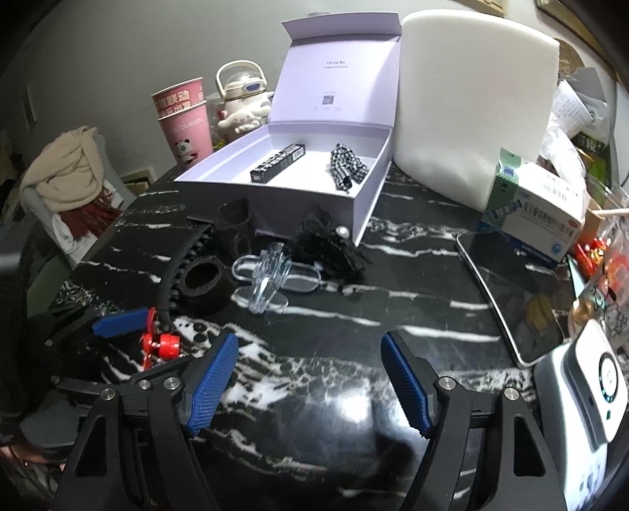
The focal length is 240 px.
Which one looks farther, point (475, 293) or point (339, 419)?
point (475, 293)

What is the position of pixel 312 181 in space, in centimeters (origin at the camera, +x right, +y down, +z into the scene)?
(0.3, -11.6, 31.0)

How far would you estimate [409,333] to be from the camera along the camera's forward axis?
0.523 ft

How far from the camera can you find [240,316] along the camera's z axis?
0.18 meters

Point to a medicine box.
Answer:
(538,212)

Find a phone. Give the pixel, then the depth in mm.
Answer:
[510, 295], 158 mm

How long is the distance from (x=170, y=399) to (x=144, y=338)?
0.11 m

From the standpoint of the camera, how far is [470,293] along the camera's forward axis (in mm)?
173

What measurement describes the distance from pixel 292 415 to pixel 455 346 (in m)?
0.12

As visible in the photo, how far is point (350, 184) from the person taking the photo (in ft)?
0.90

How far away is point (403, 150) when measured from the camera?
0.30 meters

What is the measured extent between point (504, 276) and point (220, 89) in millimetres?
510

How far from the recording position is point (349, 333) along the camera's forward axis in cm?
16.5

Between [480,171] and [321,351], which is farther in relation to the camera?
[480,171]

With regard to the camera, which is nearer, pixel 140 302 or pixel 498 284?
pixel 498 284

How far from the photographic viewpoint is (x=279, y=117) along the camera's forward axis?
1.207 feet

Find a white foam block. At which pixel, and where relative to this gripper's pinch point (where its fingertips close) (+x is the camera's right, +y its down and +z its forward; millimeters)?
(471,110), offset (183, -216, 57)

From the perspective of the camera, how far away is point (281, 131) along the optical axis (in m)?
0.38

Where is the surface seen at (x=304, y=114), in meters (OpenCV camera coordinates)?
(-0.009, -0.259, 0.350)

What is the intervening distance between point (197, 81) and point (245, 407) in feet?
1.34
